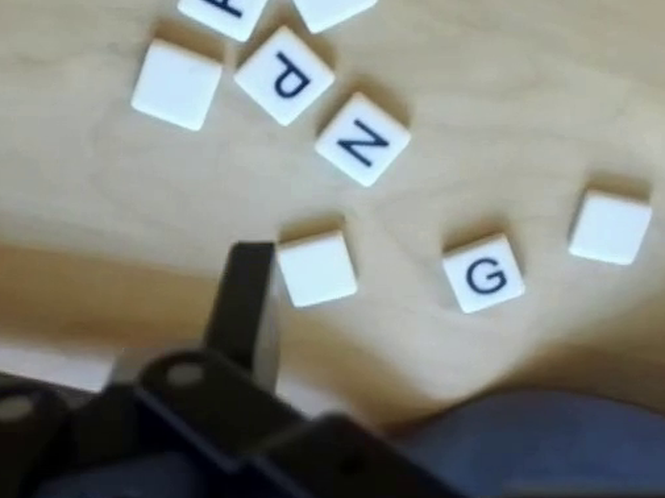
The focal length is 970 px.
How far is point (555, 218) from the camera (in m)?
0.263
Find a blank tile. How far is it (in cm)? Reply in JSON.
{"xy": [175, 86], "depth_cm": 24.2}
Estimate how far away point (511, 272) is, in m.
0.265
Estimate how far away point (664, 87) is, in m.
0.249
